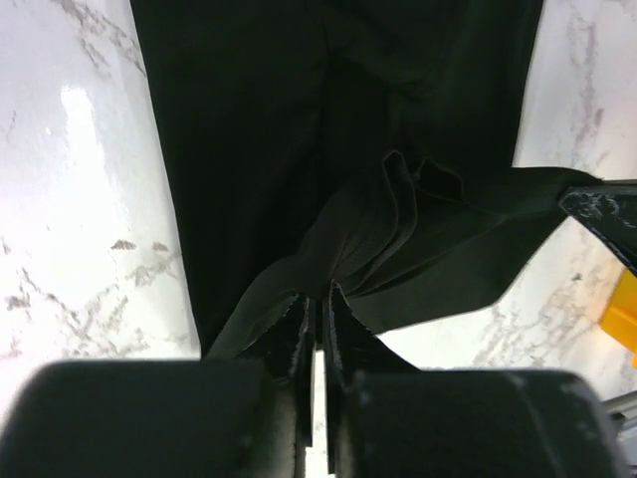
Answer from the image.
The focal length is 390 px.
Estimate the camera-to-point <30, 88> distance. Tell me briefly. Looks like 174 millimeters.
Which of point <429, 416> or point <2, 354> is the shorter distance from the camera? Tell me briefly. Point <429, 416> is the nearer one.
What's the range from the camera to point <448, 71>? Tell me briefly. It's about 235 millimeters away.
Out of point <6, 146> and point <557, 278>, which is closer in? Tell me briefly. The closer one is point <6, 146>.
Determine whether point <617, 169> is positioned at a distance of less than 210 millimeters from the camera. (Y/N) N.
